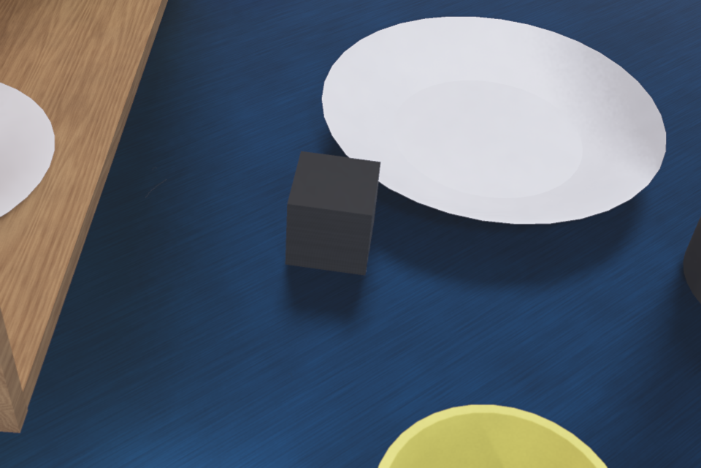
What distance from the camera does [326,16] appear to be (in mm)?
660

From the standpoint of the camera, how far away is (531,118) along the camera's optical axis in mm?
584

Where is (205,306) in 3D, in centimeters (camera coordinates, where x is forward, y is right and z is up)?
(46.2, -6.9, -3.5)

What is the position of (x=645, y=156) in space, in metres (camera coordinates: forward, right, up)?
(0.538, 0.163, 0.043)

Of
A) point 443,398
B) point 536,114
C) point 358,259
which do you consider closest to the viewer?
point 443,398

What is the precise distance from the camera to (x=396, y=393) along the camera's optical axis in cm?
43.3

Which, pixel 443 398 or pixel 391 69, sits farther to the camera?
pixel 391 69

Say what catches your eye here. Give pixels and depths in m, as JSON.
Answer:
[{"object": "plate", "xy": [494, 120], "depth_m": 0.580}]

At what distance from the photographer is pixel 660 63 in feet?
2.121

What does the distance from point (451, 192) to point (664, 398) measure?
155mm

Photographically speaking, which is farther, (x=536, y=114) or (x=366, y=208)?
(x=536, y=114)

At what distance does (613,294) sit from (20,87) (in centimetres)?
34.9

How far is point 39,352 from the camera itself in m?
0.424

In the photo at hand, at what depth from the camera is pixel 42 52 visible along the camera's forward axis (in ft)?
1.922

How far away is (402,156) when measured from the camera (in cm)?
54.8

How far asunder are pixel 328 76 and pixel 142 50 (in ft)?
0.394

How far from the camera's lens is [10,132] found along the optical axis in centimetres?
51.2

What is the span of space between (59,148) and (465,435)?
0.304 metres
